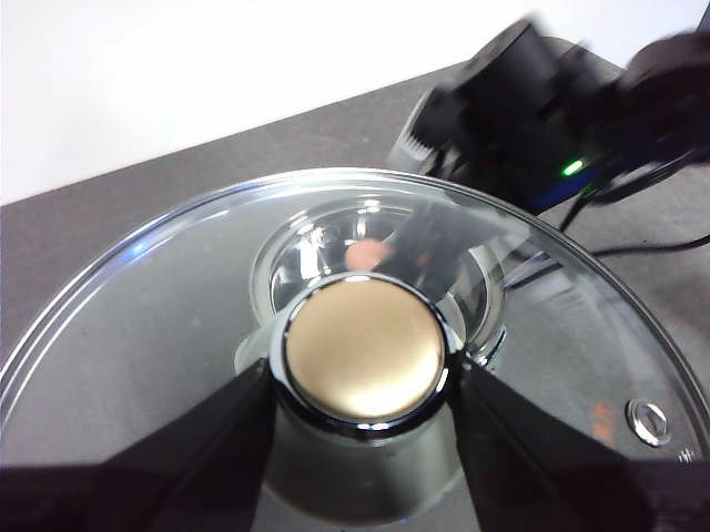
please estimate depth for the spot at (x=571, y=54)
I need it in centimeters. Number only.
29.1
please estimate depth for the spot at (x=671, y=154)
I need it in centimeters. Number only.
29.1
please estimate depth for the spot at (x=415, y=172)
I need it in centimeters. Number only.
33.4
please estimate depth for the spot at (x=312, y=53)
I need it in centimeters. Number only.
84.1
